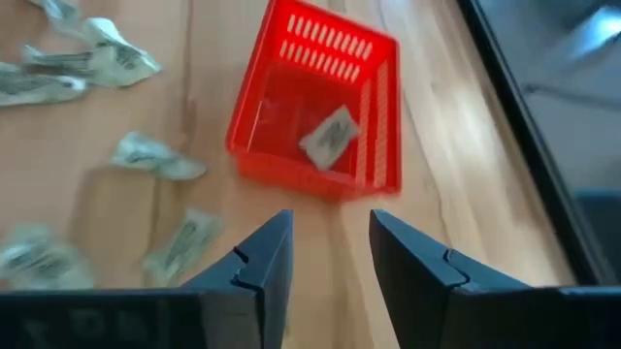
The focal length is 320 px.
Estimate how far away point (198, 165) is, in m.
0.223
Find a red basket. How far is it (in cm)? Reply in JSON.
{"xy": [324, 64], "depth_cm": 29.1}
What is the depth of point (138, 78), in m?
0.241
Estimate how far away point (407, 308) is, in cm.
7.9
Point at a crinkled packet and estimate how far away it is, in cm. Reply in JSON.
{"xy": [169, 262], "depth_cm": 19.1}
